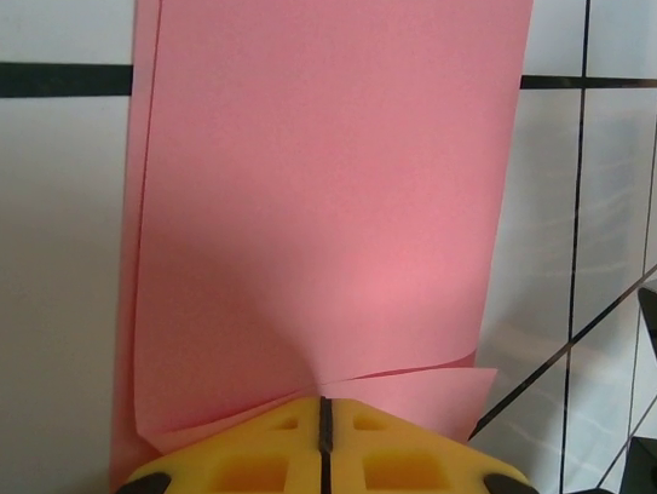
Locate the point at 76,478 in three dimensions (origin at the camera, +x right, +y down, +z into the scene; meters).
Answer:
(-0.035, 0.032, 0.066)

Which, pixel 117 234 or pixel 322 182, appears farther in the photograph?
pixel 322 182

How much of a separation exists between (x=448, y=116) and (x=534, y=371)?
0.343ft

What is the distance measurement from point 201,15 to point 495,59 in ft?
0.280

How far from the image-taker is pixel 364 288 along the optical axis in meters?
0.101

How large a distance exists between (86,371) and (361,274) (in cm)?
5.5

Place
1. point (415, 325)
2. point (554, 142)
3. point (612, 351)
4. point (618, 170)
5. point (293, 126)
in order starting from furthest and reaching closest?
point (612, 351), point (618, 170), point (554, 142), point (415, 325), point (293, 126)

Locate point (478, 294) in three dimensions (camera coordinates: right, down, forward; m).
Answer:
(0.042, 0.013, 0.135)

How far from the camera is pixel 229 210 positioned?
0.251 ft

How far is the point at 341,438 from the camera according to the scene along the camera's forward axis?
0.242ft

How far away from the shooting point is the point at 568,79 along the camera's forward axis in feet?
0.521

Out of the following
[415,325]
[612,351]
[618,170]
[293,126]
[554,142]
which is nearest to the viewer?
[293,126]

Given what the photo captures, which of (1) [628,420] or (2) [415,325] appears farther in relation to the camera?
(1) [628,420]

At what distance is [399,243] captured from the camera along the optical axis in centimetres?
10.8

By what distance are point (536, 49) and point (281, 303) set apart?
112 millimetres

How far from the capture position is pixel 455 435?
0.136 m

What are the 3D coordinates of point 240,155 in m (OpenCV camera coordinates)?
(-0.014, -0.015, 0.077)

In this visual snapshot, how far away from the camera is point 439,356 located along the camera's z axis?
4.92 inches

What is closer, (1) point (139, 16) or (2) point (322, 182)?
(1) point (139, 16)

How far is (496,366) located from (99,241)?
126 millimetres

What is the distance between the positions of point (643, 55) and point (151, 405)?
239mm

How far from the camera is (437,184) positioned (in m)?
0.114

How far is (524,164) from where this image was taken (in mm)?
145
